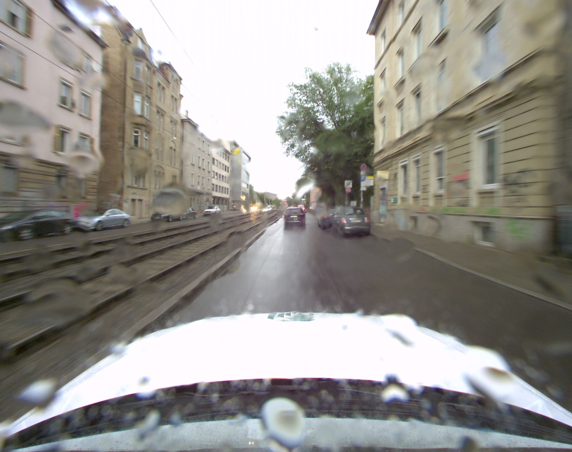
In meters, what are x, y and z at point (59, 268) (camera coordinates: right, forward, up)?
(-5.54, 7.03, -1.00)

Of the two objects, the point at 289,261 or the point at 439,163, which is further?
the point at 439,163

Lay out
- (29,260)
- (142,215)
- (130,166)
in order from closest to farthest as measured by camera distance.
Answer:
(29,260) → (130,166) → (142,215)

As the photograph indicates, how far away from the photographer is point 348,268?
23.2 ft

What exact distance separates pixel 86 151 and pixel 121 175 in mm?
4879

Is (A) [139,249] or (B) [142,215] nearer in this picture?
(A) [139,249]

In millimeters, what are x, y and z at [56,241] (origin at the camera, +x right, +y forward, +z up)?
(-9639, 12007, -632)

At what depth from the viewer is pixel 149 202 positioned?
3264cm

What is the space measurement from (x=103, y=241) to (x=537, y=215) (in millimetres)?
14080

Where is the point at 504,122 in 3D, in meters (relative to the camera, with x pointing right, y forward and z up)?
(6.43, 8.14, 3.01)

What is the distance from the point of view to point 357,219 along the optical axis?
46.2 feet

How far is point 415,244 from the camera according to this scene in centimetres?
978

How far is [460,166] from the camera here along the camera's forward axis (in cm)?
1045

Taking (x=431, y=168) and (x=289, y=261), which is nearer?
(x=289, y=261)

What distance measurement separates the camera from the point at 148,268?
7.30m

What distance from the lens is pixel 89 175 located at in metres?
22.9

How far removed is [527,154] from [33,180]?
2479 centimetres

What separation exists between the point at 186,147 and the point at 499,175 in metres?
42.6

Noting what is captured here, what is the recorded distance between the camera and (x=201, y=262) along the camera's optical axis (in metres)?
7.79

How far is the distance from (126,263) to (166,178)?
32221mm

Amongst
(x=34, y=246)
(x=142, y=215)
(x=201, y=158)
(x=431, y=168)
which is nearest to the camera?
(x=34, y=246)

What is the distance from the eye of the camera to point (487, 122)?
8893 millimetres

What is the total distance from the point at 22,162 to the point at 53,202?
347cm
